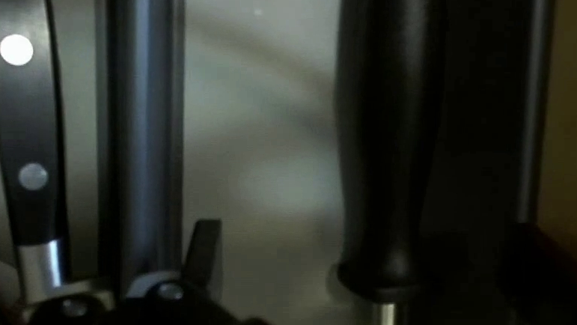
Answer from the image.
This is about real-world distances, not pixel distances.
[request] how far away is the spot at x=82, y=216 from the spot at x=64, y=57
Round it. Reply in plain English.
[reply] The straight-line distance between the spot at x=64, y=57 and the spot at x=82, y=216 is 5 centimeters.
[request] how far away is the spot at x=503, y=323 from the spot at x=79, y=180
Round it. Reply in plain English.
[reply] The straight-line distance between the spot at x=79, y=180 and the spot at x=503, y=323 is 14 centimeters.
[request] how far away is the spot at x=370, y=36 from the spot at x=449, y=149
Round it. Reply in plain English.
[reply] The straight-line distance between the spot at x=449, y=149 and the spot at x=370, y=36 is 5 centimeters.
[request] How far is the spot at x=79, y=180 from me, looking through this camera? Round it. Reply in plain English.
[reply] The estimated depth of the spot at x=79, y=180 from the camera is 17 centimeters.
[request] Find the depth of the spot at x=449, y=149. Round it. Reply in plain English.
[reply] Looking through the camera, the spot at x=449, y=149 is about 19 centimeters away.
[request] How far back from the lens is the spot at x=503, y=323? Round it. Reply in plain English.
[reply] The spot at x=503, y=323 lies at roughly 18 centimeters from the camera.
